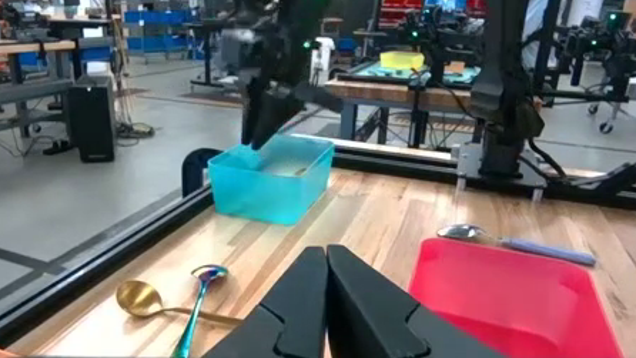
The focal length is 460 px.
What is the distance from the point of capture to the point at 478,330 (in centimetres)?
39.4

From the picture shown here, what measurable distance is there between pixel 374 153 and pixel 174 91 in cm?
555.9

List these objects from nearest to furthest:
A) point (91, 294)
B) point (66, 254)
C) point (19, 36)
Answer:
1. point (91, 294)
2. point (66, 254)
3. point (19, 36)

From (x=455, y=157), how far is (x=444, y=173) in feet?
0.282

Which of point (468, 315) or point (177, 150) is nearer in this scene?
point (468, 315)

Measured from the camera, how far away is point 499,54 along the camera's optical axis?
65.5cm

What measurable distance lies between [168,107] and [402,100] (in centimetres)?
411.9

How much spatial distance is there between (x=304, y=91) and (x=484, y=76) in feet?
1.040

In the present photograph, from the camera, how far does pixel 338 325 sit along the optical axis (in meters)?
0.085

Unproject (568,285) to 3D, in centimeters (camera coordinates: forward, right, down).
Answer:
(37.2, 19.6, 8.4)

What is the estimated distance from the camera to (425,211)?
64.0cm

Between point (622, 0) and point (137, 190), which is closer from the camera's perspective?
point (137, 190)

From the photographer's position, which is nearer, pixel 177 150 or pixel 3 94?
pixel 3 94

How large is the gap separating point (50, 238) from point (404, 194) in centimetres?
226.0

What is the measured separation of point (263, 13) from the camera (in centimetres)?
53.0

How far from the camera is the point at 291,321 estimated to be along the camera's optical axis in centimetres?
6.7

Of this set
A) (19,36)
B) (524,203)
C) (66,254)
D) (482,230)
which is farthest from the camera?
(19,36)

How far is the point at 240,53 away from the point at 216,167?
14.5cm

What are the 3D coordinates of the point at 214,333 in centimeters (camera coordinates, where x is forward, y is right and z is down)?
(36.9, -8.5, 12.6)

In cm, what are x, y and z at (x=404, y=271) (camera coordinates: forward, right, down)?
(48.5, 8.9, 9.7)

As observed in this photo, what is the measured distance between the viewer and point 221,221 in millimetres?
572

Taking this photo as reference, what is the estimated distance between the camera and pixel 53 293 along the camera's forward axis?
14.92 inches

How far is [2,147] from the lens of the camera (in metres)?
3.748
